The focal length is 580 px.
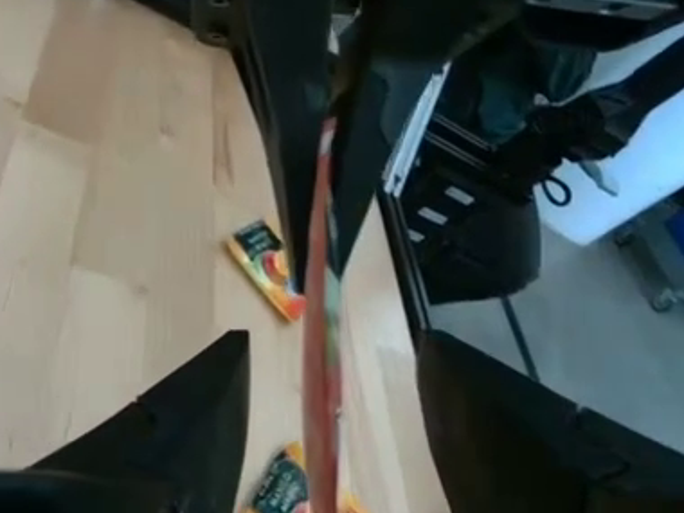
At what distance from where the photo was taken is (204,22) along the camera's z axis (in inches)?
5.63

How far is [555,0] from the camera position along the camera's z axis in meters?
0.158

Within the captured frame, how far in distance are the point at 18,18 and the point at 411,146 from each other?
37.3 cm

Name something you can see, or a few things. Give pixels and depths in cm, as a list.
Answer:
- sachet (321,319): 11.5 cm

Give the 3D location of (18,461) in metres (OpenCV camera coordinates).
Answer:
(-0.143, 0.091, 0.241)

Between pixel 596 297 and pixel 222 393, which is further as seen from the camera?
pixel 596 297

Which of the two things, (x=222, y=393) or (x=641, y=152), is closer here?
(x=222, y=393)

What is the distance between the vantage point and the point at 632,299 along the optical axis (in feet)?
9.913

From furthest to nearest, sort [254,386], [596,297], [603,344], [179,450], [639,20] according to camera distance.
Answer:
1. [596,297]
2. [603,344]
3. [254,386]
4. [639,20]
5. [179,450]

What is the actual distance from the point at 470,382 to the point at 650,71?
2.413 feet

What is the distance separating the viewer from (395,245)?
0.548 m

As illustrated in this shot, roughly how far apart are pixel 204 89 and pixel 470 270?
1.598 ft

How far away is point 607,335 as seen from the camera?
8.508 feet

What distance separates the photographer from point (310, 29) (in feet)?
0.421

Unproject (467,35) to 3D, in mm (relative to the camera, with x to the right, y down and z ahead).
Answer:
(28, -51, 139)

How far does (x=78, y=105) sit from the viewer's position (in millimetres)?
383

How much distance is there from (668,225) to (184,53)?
10.444ft

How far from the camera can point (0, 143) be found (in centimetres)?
32.5
